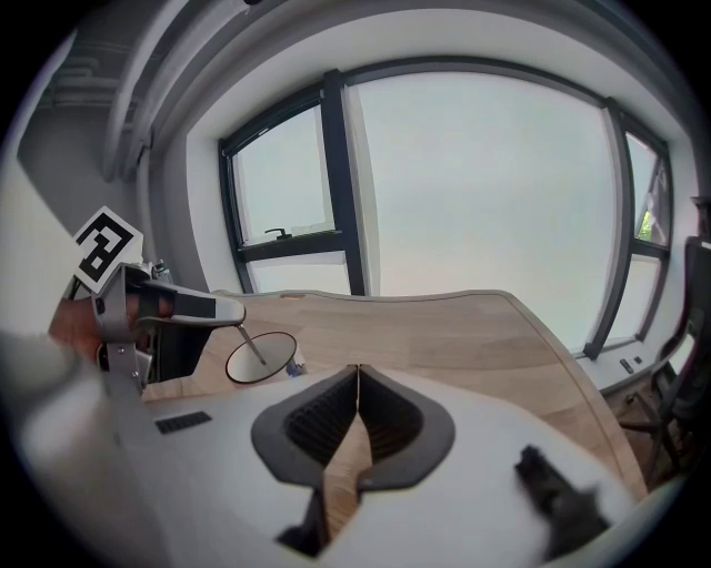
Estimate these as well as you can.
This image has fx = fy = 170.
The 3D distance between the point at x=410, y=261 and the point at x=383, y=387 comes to 31.2 in.
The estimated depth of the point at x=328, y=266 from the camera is 37.3 in.
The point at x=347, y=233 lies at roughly 29.9 in from the camera.
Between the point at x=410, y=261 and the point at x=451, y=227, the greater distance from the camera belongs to the point at x=410, y=261.
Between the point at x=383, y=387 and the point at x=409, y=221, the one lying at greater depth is the point at x=409, y=221.
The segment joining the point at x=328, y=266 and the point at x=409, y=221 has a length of 19.7 in.
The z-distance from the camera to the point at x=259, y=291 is 48.0 in.
